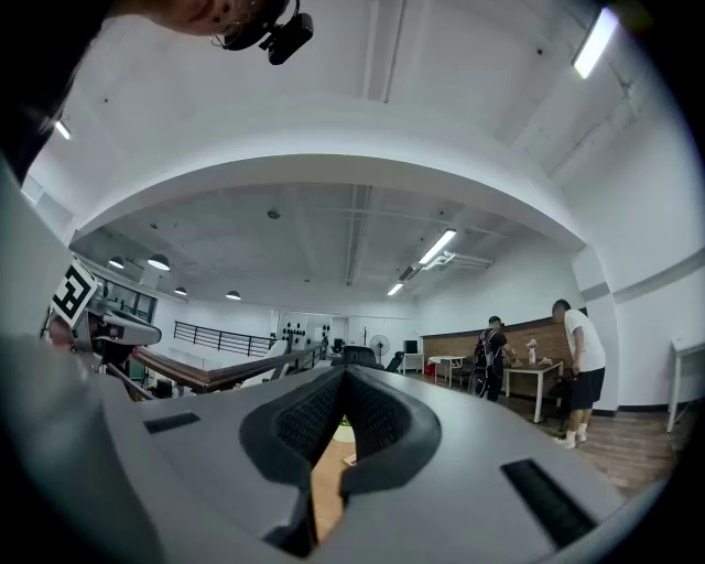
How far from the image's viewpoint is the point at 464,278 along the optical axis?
3906mm

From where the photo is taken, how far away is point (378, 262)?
4.742m

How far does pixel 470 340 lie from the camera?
3.556 metres

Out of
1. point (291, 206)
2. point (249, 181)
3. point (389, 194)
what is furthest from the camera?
point (291, 206)

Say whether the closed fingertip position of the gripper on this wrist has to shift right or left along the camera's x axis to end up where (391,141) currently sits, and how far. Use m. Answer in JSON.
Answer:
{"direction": "right", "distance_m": 0.281}

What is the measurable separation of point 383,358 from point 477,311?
3324 millimetres

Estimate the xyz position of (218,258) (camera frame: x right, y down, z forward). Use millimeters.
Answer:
(-4536, -899, 4828)

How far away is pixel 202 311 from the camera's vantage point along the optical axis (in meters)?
5.337

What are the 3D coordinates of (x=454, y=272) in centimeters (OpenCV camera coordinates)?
(298.1, -33.6, 430.9)

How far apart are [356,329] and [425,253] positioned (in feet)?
11.974

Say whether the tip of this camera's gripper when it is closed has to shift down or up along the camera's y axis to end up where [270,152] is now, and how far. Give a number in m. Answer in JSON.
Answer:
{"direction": "up", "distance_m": 0.846}

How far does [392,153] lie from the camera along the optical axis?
0.826 meters

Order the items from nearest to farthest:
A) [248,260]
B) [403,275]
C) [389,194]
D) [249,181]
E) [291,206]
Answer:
1. [249,181]
2. [389,194]
3. [291,206]
4. [403,275]
5. [248,260]

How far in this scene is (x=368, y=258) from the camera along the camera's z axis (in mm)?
4518

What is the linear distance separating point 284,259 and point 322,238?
173.6 cm

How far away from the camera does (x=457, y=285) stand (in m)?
4.157

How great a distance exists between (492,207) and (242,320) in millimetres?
7049

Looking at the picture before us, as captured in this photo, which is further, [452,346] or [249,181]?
[452,346]

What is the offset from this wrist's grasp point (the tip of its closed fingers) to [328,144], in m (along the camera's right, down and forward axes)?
(-0.123, -0.897, 0.722)

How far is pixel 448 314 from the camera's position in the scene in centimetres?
445.0

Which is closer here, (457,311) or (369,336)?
(457,311)

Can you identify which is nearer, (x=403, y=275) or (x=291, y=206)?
(x=291, y=206)

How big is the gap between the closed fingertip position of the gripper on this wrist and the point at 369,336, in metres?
5.798

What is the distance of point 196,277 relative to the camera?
563.4cm

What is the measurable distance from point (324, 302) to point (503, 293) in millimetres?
5204

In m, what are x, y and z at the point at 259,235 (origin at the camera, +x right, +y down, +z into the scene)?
(-2.240, -1.214, 3.719)

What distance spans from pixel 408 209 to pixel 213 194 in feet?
12.209
